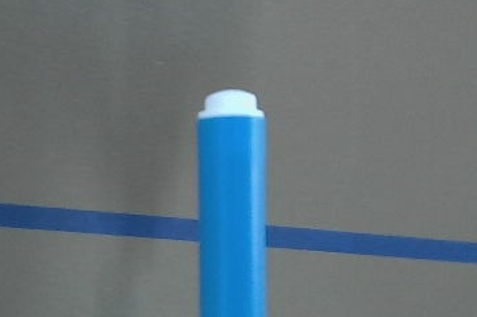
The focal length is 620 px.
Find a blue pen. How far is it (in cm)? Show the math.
Pixel: (230, 120)
Edge pixels: (200, 301), (263, 300)
Size in the image = sqrt((263 - 200)^2 + (301 - 300)^2) = 63 px
Real size: about 1.4 cm
Depth = focal length * real size / size in the image = 620 * 1.4 / 63 = 13.8 cm
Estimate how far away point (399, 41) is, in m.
0.297
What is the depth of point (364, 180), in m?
0.304
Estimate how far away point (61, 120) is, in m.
0.271
